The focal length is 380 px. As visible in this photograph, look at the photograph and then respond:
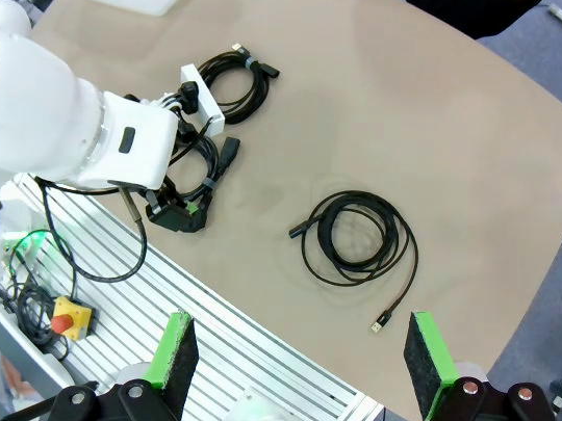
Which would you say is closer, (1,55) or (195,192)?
(1,55)

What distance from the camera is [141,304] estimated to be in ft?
2.421

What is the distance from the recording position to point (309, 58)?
594mm

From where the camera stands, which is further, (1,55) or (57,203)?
(57,203)

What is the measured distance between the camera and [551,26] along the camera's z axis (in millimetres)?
1373

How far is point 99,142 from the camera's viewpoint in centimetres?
26.8

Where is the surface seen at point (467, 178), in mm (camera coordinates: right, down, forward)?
(286, -52, 532)

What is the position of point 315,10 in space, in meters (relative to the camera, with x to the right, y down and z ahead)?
(0.060, -0.354, 0.605)

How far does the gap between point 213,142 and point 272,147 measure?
94 millimetres

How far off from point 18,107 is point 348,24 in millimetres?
552

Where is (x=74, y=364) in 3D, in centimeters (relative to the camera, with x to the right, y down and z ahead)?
(-49.1, 35.8, 75.0)

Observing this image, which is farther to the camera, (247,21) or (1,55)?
(247,21)

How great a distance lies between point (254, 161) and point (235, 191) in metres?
0.055

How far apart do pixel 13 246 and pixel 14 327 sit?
19.8 centimetres

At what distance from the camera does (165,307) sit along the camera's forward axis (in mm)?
728

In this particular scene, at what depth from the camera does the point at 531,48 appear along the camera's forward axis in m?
1.379

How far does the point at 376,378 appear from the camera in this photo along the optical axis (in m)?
0.514

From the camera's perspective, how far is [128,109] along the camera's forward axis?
0.919ft

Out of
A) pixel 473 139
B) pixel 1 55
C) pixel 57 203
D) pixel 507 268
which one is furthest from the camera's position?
pixel 57 203

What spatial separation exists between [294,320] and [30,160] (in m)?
0.424

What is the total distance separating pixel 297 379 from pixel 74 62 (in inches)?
31.11

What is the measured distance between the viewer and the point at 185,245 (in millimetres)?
584

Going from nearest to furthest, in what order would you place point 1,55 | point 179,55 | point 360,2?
point 1,55
point 360,2
point 179,55
